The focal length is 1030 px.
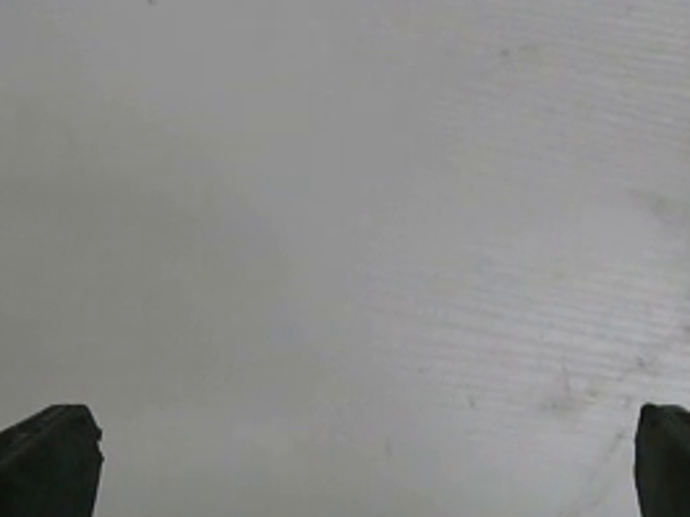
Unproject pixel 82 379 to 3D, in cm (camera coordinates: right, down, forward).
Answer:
(-9.3, 4.3, 36.5)

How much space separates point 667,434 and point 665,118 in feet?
0.737

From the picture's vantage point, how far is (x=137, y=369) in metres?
0.363

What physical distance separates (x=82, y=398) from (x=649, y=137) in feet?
0.709

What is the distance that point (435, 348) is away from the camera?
1.182ft

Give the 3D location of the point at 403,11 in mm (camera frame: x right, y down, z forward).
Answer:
(19, -76, 321)

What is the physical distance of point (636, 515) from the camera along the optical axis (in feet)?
1.262

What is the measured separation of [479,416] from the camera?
1.214 ft

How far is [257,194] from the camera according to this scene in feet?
1.121

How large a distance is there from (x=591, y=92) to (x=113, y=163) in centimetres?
15.6

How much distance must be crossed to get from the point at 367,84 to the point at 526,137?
0.179ft

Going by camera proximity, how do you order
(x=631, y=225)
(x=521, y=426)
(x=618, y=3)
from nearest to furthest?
(x=618, y=3) → (x=631, y=225) → (x=521, y=426)

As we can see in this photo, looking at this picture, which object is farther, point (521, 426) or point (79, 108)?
point (521, 426)

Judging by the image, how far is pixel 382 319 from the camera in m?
0.357

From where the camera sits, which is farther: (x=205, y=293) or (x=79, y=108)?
(x=205, y=293)

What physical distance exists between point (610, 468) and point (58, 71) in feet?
0.785

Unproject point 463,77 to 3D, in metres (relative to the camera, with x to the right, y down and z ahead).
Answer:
(0.038, -0.057, 0.328)

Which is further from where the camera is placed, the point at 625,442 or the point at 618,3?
the point at 625,442

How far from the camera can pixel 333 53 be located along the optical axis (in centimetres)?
32.6

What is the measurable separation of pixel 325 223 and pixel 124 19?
90 mm

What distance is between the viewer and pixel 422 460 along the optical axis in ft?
1.234

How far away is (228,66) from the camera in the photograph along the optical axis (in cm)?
32.7

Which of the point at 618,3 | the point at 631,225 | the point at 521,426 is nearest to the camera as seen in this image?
the point at 618,3
